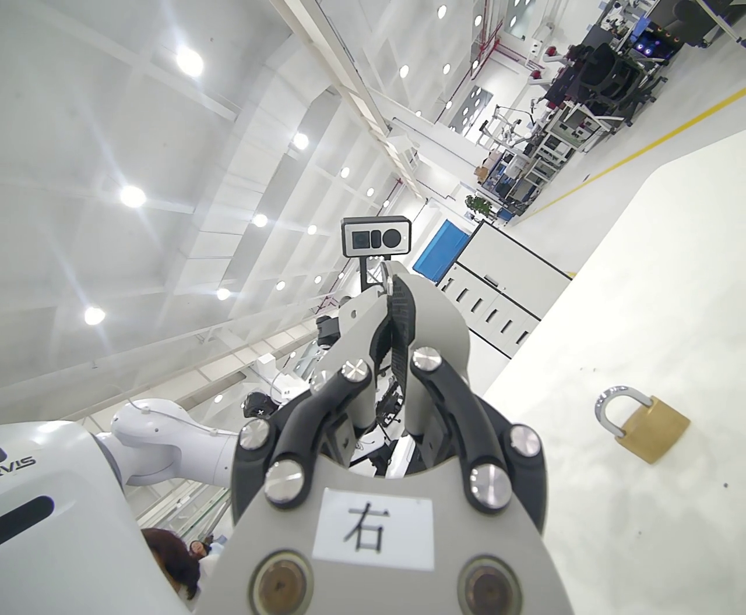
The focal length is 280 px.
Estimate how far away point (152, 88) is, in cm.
201.9
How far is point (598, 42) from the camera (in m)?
3.399
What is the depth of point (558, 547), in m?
0.223
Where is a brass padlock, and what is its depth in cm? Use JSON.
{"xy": [654, 428], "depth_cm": 19.2}
